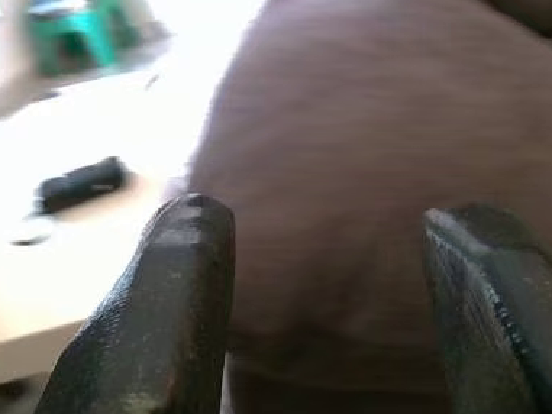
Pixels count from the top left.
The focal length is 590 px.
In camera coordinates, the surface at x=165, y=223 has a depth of 8.2 centimeters.
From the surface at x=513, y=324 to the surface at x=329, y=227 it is 13.6 centimeters.
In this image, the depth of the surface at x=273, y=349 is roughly 21.2 centimeters.
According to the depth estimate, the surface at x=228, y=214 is 9.1 centimeters from the camera.
